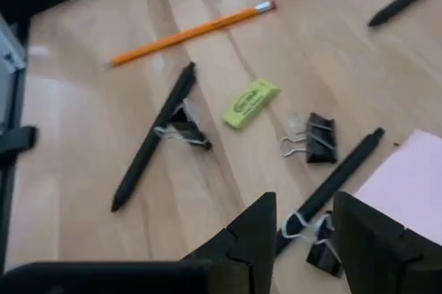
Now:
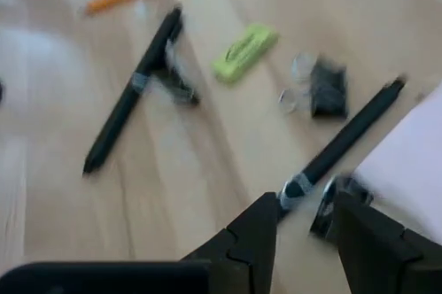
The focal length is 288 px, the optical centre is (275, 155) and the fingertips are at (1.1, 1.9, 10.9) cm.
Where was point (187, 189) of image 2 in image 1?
[201, 224]
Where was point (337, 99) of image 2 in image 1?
[328, 145]
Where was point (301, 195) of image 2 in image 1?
[299, 229]
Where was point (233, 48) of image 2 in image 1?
[240, 100]
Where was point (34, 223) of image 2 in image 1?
[67, 255]
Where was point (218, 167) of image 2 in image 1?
[228, 203]
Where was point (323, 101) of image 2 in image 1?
[317, 147]
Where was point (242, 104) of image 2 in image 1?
[248, 149]
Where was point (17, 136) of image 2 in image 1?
[51, 176]
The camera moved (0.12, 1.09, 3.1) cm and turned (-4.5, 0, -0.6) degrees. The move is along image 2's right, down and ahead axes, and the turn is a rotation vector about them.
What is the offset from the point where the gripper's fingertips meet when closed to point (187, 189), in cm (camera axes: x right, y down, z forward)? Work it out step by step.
In image 1: (201, 224)
Lens distortion: small
Corrected for the turn = (201, 224) rotated by (4.5, 0, 0.6) degrees = (202, 200)
Parallax in x = 202 - 187 = 15 px
Pixels from centre = 202 - 275 = -73 px
Depth = (focal length * move right - pixels from centre * move ahead) / parallax = (288 * 0.12 - (-73) * 3.1) / 15 = (34.56 - (-226.3)) / 15 = 260.86 / 15 = 17.4 cm
Right of the camera = (x - centre x) * depth / focal length = (187 - 275) * 17.4 / 288 = -5.3 cm
Down from the camera = (y - centre y) * depth / focal length = (189 - 155) * 17.4 / 288 = 2.1 cm
From the fingertips = (right, down, depth) - fingertips = (-5.3, 2.1, 17.4) - (1.1, 1.9, 10.9) = (-6.4, 0.2, 6.5) cm
Is that point where the fingertips would close? no
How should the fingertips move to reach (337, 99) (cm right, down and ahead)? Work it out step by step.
In image 1: (328, 145)
Lens distortion: small
Corrected for the turn = (328, 145) rotated by (4.5, 0, 0.6) degrees = (329, 123)
Parallax in y = 123 - 99 = 24 px
Pixels from centre = 123 - 155 = -32 px
Depth = (focal length * move down - pixels from centre * move ahead) / parallax = (288 * 1.09 - (-32) * 3.1) / 24 = (313.92 - (-99.2)) / 24 = 413.12 / 24 = 17.2 cm
Right of the camera = (x - centre x) * depth / focal length = (337 - 275) * 17.2 / 288 = 3.7 cm
Down from the camera = (y - centre y) * depth / focal length = (99 - 155) * 17.2 / 288 = -3.3 cm
From the fingertips = (right, down, depth) - fingertips = (3.7, -3.3, 17.2) - (1.1, 1.9, 10.9) = (2.6, -5.2, 6.3) cm
Is that point where the fingertips would close? no
